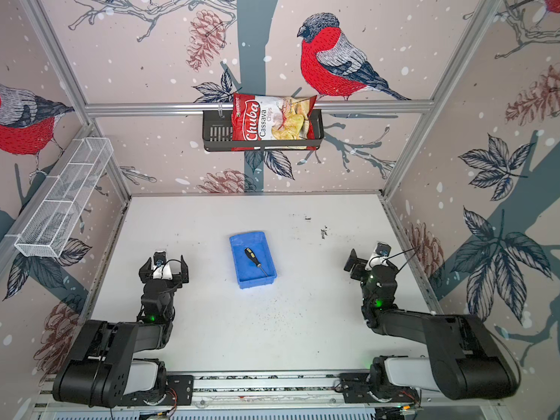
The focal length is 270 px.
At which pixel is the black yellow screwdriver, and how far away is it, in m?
(248, 251), 1.010 m
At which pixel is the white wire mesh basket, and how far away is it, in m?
(49, 229), 0.716 m
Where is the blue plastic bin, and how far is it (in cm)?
(249, 275), 98.3 cm
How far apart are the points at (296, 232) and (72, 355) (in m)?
0.840
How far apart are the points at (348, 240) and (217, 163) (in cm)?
61.7
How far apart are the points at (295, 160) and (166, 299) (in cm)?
76.9
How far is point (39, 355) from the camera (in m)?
0.751
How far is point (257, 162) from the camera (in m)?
1.164
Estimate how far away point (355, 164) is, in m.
1.162
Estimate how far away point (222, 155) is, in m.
1.130
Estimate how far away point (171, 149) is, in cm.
109.4
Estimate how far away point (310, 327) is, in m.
0.865
